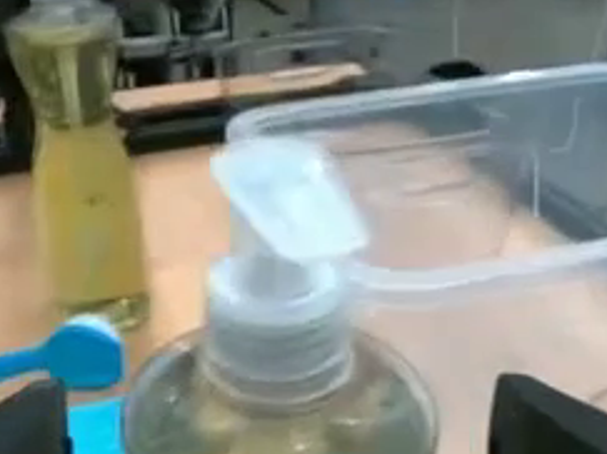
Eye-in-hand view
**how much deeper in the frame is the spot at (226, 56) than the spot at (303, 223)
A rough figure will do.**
233 cm

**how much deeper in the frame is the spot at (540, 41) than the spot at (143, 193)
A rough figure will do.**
331 cm

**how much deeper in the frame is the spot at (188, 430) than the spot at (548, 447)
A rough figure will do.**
6 cm

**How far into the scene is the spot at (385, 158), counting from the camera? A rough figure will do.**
46 cm

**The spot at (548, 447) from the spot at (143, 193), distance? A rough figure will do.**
62 cm

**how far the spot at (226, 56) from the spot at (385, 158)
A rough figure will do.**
206 cm

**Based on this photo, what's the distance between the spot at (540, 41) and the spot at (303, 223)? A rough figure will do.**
411 cm

